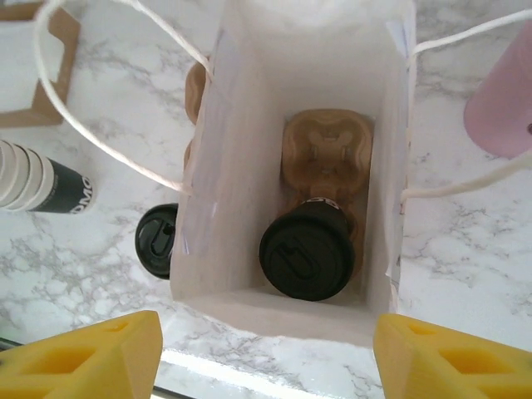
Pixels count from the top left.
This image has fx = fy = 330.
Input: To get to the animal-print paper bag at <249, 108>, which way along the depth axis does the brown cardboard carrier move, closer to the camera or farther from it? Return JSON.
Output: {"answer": "closer"}
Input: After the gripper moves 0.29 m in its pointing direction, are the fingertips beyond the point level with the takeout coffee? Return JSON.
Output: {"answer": true}
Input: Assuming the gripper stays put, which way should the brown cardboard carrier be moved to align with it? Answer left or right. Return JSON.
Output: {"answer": "left"}
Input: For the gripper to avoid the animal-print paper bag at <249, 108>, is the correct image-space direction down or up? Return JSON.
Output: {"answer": "down"}
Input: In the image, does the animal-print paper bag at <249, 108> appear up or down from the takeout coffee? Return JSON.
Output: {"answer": "up"}
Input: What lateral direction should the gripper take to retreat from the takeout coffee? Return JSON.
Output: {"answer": "left"}
